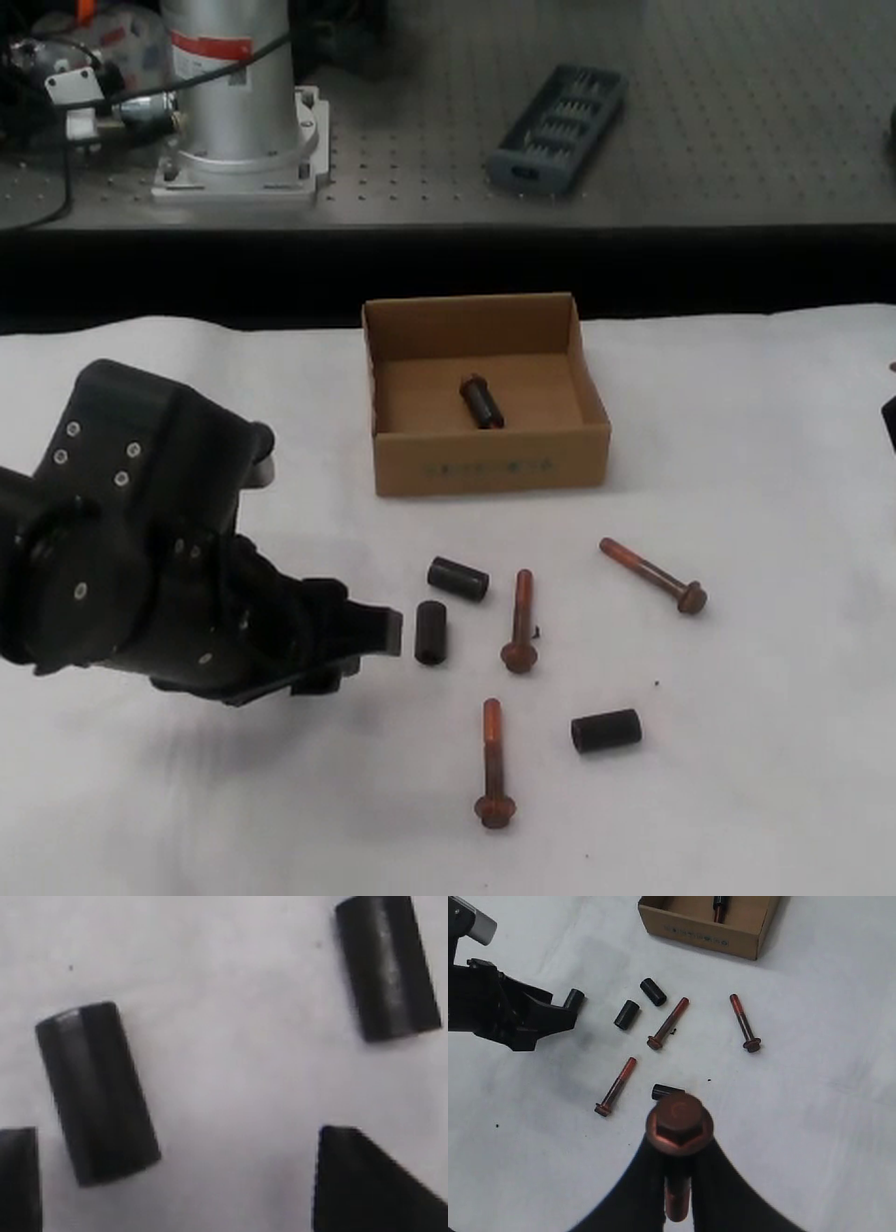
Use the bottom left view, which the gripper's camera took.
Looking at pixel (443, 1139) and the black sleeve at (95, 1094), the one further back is pixel (443, 1139).
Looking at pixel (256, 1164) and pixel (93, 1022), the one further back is pixel (256, 1164).
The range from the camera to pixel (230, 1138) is 153 millimeters.
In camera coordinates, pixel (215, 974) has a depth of 155 millimeters.
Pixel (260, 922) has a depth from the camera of 159 millimeters.
